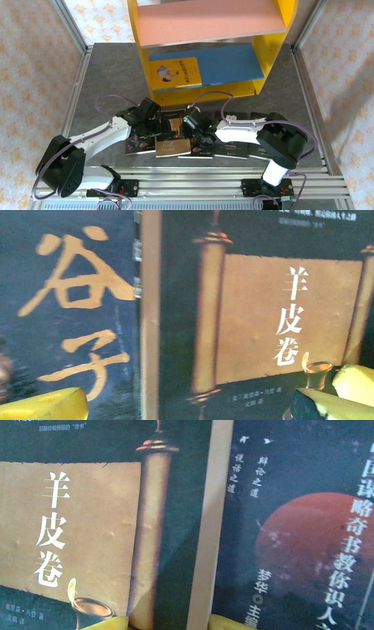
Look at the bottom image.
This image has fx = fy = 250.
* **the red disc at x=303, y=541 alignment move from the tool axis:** right: 1.7 inches and up: 1.4 inches
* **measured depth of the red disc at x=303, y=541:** 3.2 inches
